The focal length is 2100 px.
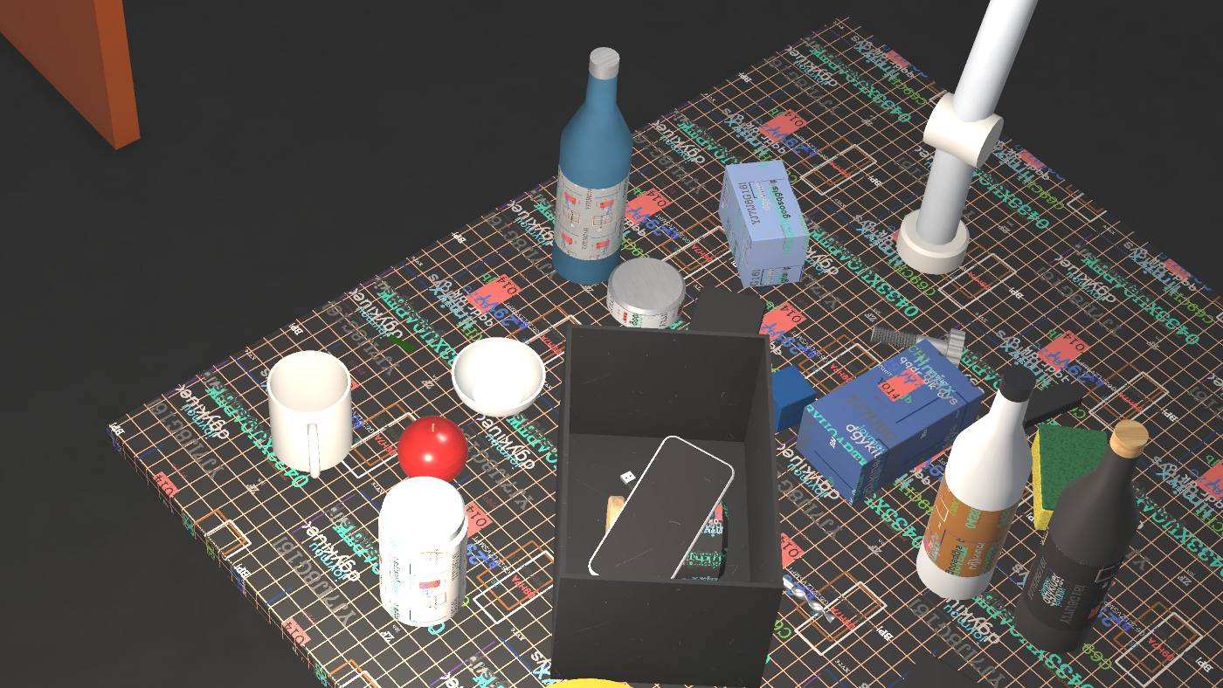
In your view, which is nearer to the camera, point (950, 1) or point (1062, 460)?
point (1062, 460)

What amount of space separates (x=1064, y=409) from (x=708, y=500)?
0.46 m

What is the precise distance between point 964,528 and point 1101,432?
0.27m

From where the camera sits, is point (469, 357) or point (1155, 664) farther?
point (469, 357)

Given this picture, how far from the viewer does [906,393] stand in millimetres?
2165

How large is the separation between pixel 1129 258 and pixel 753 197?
45.2 cm

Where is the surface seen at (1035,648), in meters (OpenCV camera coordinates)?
(0.415, 0.298, 2.055)

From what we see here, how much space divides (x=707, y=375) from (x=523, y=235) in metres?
0.36

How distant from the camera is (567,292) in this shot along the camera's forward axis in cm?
231.4

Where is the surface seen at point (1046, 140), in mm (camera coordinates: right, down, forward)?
(716, -336, 3454)

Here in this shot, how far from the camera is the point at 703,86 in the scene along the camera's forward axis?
136.95 inches

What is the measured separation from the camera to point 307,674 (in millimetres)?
2694

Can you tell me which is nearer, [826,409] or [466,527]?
[466,527]

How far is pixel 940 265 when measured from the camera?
235.7 centimetres

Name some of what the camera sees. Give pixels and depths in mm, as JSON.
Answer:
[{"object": "bottle", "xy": [593, 180], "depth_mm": 2200}]

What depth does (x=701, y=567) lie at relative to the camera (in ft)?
6.64

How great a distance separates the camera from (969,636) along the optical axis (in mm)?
2057

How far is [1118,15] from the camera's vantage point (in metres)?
3.68
